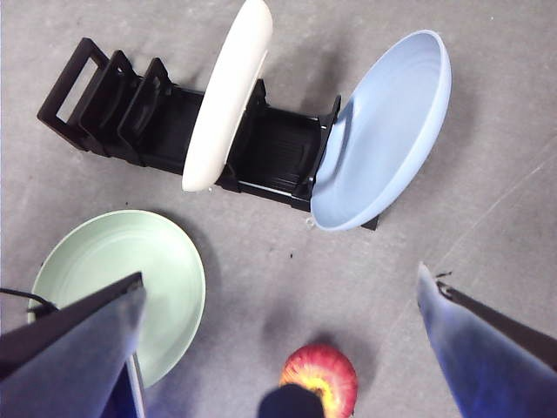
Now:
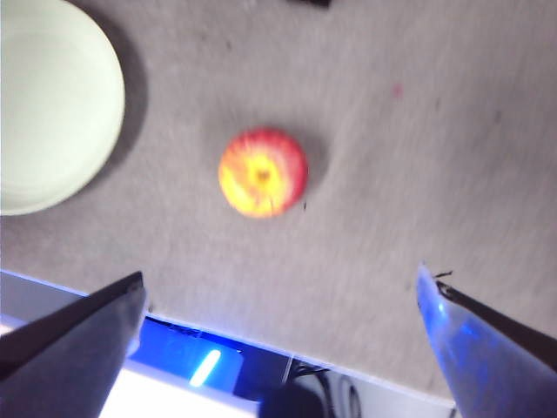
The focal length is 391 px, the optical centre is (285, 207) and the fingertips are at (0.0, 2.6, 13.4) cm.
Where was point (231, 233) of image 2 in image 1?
out of view
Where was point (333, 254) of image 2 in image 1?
out of view
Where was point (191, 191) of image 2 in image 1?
[251, 386]
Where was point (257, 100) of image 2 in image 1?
[312, 304]
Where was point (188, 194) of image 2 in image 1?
[247, 390]
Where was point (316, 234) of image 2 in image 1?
out of view
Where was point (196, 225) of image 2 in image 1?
out of view
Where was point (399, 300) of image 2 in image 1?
out of view
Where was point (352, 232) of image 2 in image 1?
out of view
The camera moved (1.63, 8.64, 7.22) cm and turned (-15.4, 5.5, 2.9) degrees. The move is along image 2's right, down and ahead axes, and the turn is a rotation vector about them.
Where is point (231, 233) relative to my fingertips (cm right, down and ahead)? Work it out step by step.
In image 1: out of view, so can't triangulate
Depth by eye ≈ 35.2 cm
Right of the camera = (x - centre x) · depth / focal length = (231 - 285) · 35.2 / 391 = -4.9 cm
Down from the camera = (y - centre y) · depth / focal length = (233 - 207) · 35.2 / 391 = 2.3 cm
From the fingertips = (right, down, depth) - fingertips = (-4.9, 2.3, 35.2) - (0.0, 2.6, 13.4) = (-4.9, -0.3, 21.8) cm
If I closed now, would that point be between the fingertips? no
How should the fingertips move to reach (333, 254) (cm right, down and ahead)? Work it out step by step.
In image 1: out of view, so can't triangulate
Depth by eye ≈ 34.6 cm
Right of the camera = (x - centre x) · depth / focal length = (333 - 285) · 34.6 / 391 = 4.2 cm
Down from the camera = (y - centre y) · depth / focal length = (254 - 207) · 34.6 / 391 = 4.2 cm
From the fingertips = (right, down, depth) - fingertips = (4.2, 4.2, 34.6) - (0.0, 2.6, 13.4) = (4.2, 1.6, 21.2) cm
If I closed now, would that point be between the fingertips? no
